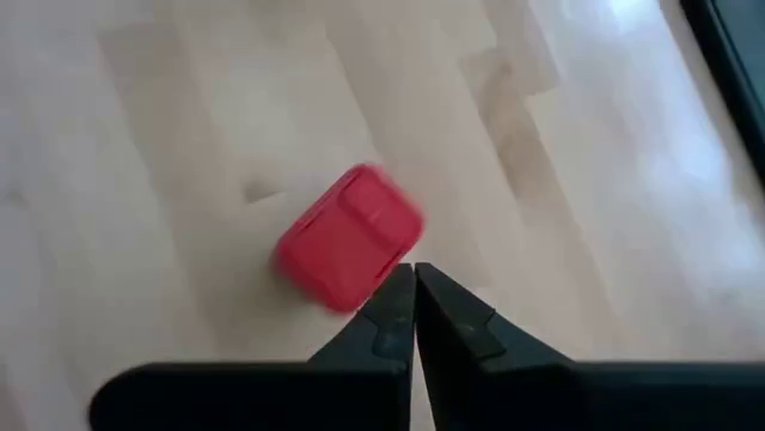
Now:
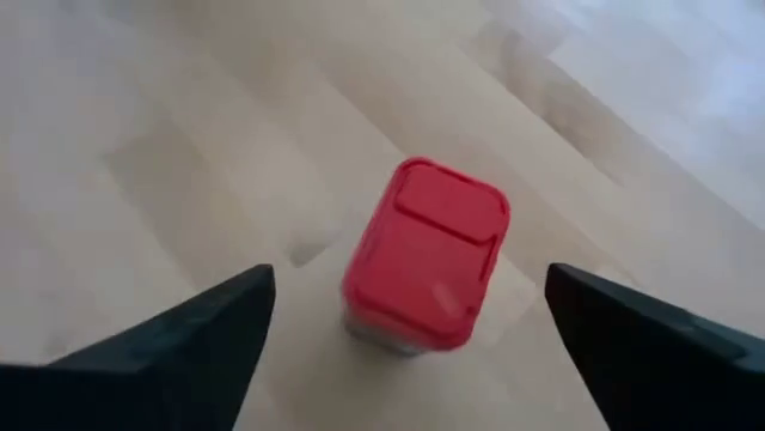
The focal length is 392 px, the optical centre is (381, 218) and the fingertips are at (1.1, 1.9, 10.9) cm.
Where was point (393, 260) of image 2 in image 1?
[322, 241]
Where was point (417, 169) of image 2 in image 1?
[363, 176]
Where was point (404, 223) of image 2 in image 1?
[339, 216]
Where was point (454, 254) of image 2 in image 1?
[366, 252]
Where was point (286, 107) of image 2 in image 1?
[283, 50]
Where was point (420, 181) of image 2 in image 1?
[362, 187]
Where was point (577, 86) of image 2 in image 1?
[536, 136]
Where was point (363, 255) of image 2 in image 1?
[301, 227]
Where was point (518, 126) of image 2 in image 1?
[473, 150]
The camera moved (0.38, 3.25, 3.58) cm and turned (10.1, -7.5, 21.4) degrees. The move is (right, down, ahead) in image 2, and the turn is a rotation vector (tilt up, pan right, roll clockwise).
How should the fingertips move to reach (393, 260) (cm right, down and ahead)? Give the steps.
In image 1: (322, 241)
Lens distortion: small
With the camera's turn undone = (322, 241) rotated by (-10.1, 7.5, -21.4) degrees = (397, 321)
Shift in y = 321 - 260 = 61 px
Pixels from centre = 321 - 218 = 103 px
Depth = (focal length × move down - pixels from centre × move ahead) / shift = (392 × 3.25 - 103 × 3.58) / 61 = (1274 - 368.74) / 61 = 905.26 / 61 = 14.8 cm
Right of the camera = (x - centre x) × depth / focal length = (393 - 381) × 14.8 / 392 = 0.5 cm
Down from the camera = (y - centre y) × depth / focal length = (260 - 218) × 14.8 / 392 = 1.6 cm
Offset = (right, down, depth) - fingertips = (0.5, 1.6, 14.8) - (1.1, 1.9, 10.9) = (-0.6, -0.3, 3.9) cm
Between the fingers? no
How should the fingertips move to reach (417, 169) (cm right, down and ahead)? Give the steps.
In image 1: (363, 176)
Lens distortion: small
With the camera's turn undone = (363, 176) rotated by (-10.1, 7.5, -21.4) degrees = (412, 244)
Shift in y = 244 - 169 = 75 px
Pixels from centre = 244 - 218 = 26 px
Depth = (focal length × move down - pixels from centre × move ahead) / shift = (392 × 3.25 - 26 × 3.58) / 75 = (1274 - 93.08) / 75 = 1180.92 / 75 = 15.7 cm
Right of the camera = (x - centre x) × depth / focal length = (417 - 381) × 15.7 / 392 = 1.4 cm
Down from the camera = (y - centre y) × depth / focal length = (169 - 218) × 15.7 / 392 = -2.0 cm
Offset = (right, down, depth) - fingertips = (1.4, -2.0, 15.7) - (1.1, 1.9, 10.9) = (0.3, -3.9, 4.8) cm
Between the fingers? no
